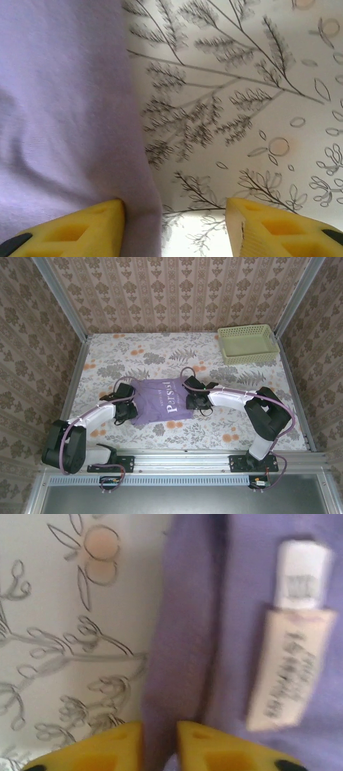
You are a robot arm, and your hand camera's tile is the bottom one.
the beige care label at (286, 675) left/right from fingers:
4.1 centimeters right.
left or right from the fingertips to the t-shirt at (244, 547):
Right.
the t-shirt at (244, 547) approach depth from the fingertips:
1.2 centimeters.
